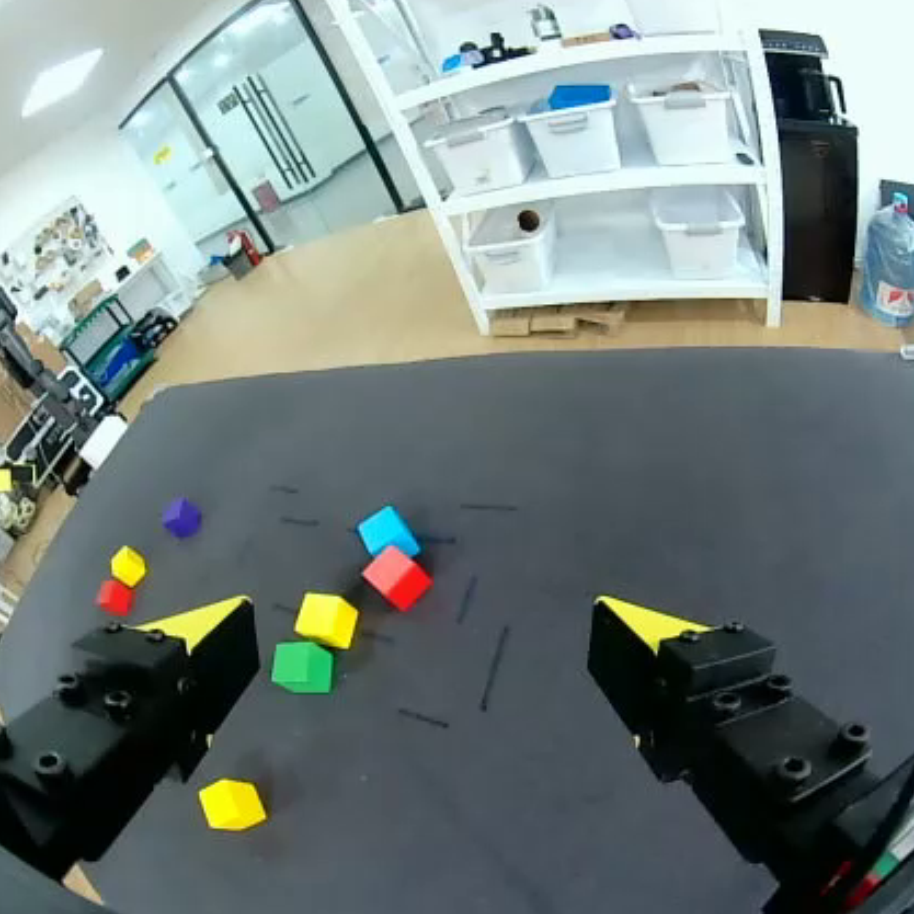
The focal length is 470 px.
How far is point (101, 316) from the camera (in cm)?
338.4
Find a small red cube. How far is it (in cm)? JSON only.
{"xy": [393, 573], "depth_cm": 30.1}
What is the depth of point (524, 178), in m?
1.286
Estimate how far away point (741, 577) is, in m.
0.230
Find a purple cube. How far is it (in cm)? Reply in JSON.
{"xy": [185, 518], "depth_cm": 45.3}
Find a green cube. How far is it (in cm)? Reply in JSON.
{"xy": [301, 665], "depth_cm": 27.6}
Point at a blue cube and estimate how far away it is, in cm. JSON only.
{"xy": [384, 529], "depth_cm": 33.0}
